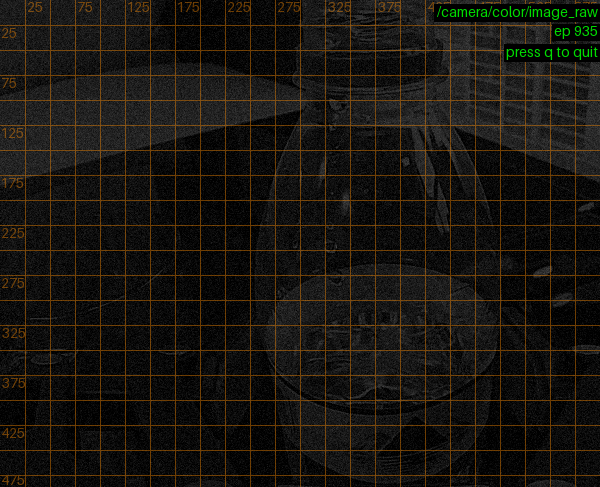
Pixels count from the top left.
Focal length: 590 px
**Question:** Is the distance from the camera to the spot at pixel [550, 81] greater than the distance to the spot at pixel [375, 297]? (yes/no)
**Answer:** Yes

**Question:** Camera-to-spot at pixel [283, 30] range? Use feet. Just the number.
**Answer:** 3.3

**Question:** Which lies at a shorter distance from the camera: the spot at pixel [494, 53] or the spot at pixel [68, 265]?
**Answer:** spot at pixel [68, 265]

